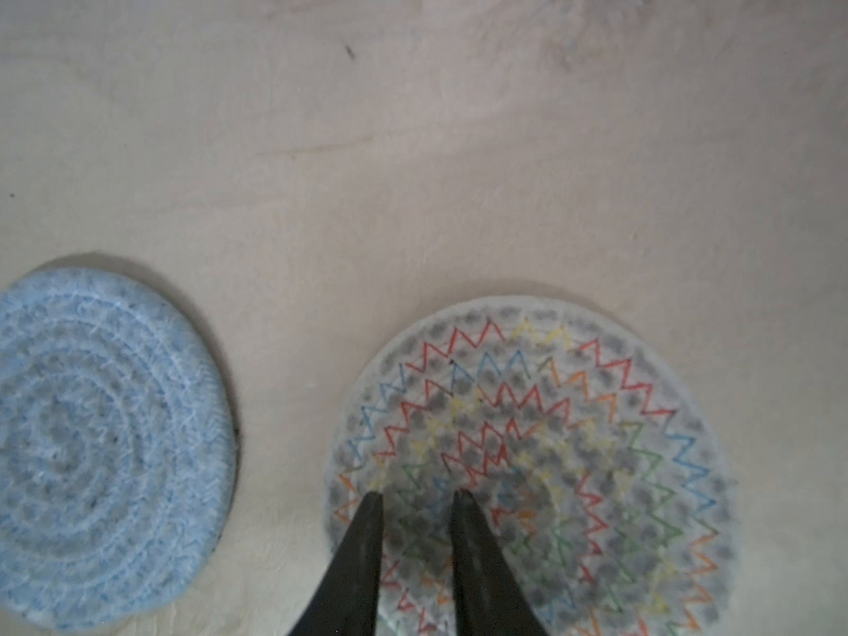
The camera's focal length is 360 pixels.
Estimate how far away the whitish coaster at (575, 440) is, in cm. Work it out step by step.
Real size ≈ 10.6 cm
Opposite edges: (327, 466), (726, 466)
Size in pixels = 726 - 327 = 399 px
Depth = focal length × real size / size in pixels = 360 × 10.6 / 399 = 9.6 cm
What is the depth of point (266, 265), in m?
0.11
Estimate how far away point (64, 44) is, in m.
0.12
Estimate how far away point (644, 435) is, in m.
0.09
